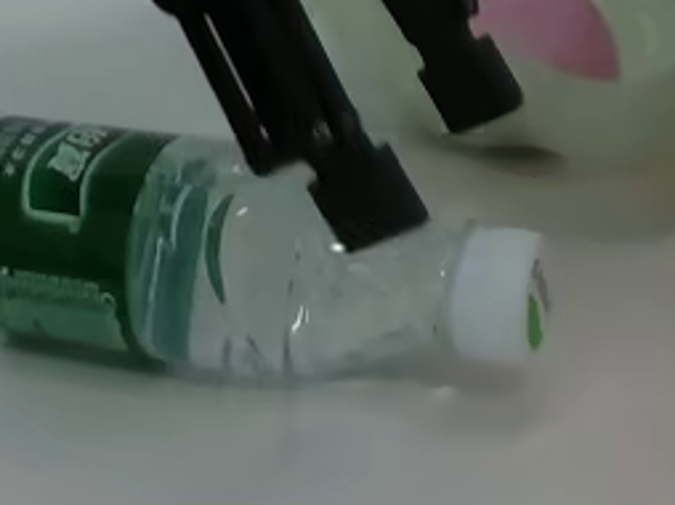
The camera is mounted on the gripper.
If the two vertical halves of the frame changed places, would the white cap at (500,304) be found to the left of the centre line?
yes
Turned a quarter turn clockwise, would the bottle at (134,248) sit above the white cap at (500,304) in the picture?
yes
